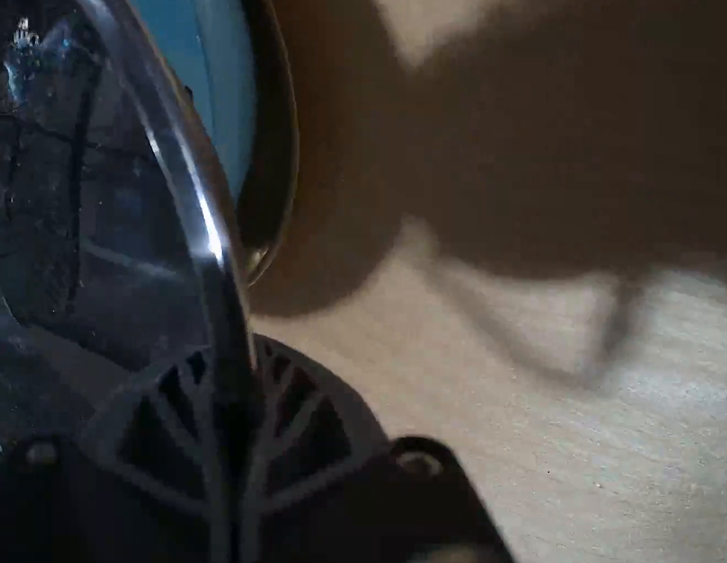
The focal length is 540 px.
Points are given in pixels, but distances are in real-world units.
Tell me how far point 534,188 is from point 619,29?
5.1cm

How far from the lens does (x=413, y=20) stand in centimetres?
15.9

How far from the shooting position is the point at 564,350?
191 mm

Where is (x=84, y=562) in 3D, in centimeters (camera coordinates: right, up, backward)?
(-3.2, -3.5, -6.1)

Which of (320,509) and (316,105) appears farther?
(316,105)

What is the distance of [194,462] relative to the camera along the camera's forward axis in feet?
0.252

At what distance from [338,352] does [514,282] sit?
9.5cm

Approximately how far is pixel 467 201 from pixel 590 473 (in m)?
0.112

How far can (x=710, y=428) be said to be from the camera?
0.578ft

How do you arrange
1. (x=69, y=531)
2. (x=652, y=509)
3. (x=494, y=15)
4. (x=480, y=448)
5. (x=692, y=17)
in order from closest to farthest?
(x=69, y=531) → (x=692, y=17) → (x=494, y=15) → (x=652, y=509) → (x=480, y=448)

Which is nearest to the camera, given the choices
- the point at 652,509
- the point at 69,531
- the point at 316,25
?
the point at 69,531

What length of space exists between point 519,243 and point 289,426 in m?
0.116

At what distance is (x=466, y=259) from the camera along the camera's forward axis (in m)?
0.193

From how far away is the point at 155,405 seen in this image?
0.086m

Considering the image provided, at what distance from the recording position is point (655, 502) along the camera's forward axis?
0.201m

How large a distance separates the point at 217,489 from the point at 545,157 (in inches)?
5.16

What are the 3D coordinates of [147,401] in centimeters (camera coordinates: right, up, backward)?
(-3.5, -2.1, -8.7)

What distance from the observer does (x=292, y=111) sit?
17.8cm

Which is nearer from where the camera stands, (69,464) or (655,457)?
(69,464)

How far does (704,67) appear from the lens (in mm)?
129

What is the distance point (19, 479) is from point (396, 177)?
5.93 inches

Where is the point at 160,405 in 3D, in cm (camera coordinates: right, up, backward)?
(-3.3, -2.1, -8.7)

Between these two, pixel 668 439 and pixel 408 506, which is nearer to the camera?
pixel 408 506
